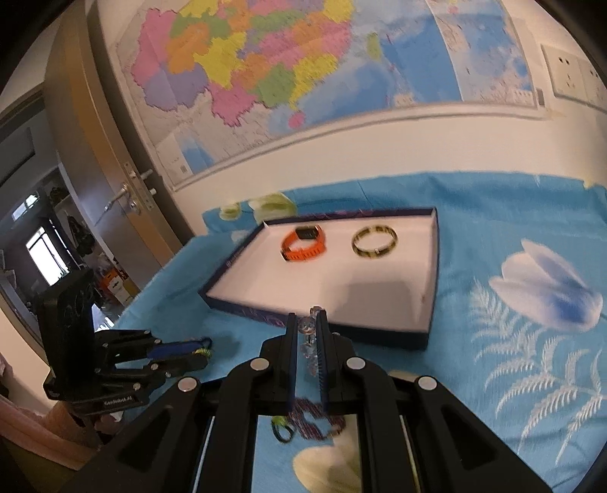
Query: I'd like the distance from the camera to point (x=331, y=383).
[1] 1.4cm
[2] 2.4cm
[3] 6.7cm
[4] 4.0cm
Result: 3
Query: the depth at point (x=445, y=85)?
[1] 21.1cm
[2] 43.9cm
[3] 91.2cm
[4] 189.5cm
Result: 1
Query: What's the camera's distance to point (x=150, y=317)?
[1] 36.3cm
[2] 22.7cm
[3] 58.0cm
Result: 1
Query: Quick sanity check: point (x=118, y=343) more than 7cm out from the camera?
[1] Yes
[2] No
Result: 1
